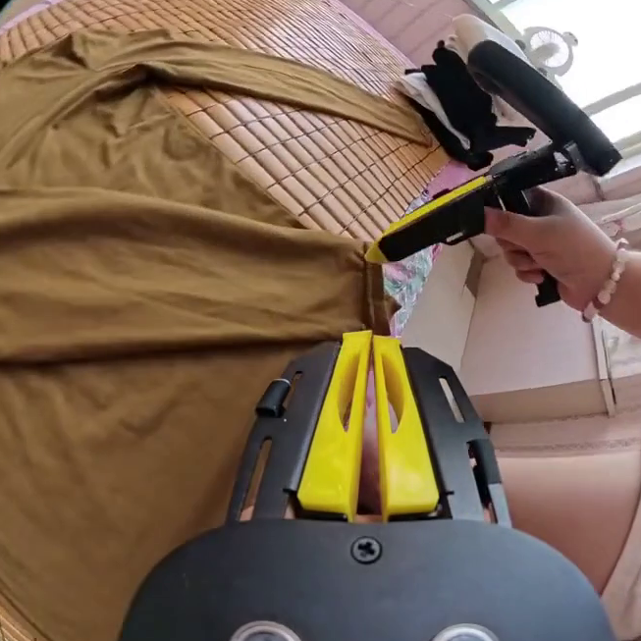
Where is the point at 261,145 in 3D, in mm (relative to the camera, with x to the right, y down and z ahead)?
(-81, -214, 305)

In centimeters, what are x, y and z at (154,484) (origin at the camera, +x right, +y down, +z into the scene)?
(-12.8, 11.6, 16.6)

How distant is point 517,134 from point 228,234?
0.84 m

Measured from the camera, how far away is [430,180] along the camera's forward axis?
502 mm

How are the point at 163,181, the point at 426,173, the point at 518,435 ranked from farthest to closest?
the point at 518,435 → the point at 426,173 → the point at 163,181

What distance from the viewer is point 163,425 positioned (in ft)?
0.60

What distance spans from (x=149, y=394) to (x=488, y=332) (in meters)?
1.67

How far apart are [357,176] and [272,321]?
27.1 cm

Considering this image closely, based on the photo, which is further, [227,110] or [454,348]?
[454,348]

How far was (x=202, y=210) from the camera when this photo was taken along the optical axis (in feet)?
0.76

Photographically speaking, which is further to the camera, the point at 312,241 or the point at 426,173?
the point at 426,173

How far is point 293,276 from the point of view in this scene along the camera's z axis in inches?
10.61

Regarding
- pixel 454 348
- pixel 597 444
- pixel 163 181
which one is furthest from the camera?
pixel 454 348

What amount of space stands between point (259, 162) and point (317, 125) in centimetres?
15.1

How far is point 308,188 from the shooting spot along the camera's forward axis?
1.059 ft

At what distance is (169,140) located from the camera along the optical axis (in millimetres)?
242

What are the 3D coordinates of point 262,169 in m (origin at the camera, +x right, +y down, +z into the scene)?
(-0.073, -0.173, 0.296)

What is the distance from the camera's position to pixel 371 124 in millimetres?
441

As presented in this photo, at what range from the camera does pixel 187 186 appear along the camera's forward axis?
0.24 m

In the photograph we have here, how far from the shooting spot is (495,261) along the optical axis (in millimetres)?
1813

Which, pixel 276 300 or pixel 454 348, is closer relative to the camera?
pixel 276 300

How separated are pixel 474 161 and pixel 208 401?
88.2 centimetres

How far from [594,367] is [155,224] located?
1345 mm
